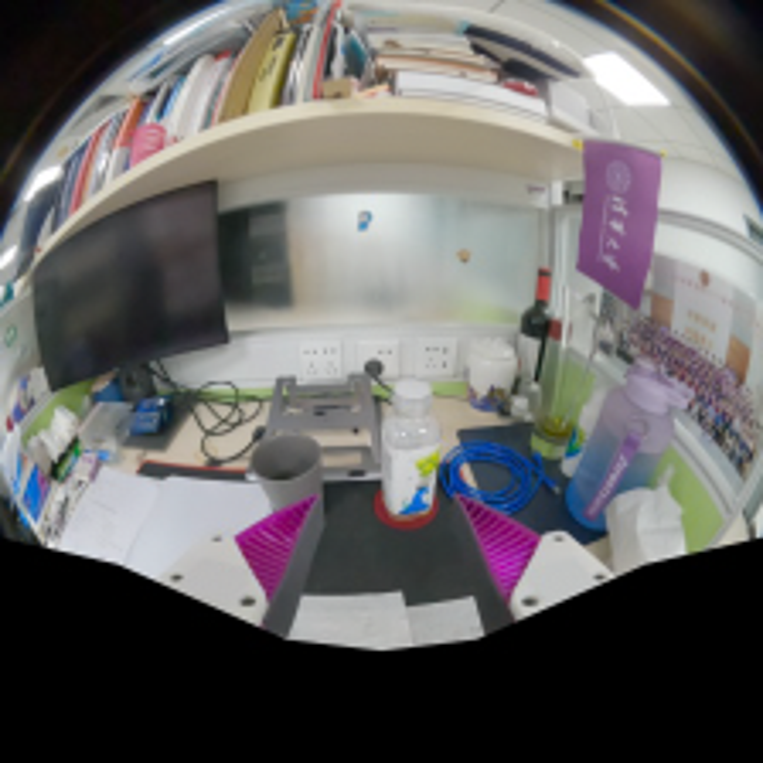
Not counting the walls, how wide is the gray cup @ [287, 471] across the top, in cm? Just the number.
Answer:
7.7
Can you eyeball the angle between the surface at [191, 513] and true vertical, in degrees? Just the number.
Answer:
90
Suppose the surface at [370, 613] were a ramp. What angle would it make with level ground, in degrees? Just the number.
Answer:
1
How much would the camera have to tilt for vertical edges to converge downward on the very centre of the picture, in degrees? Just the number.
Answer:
62
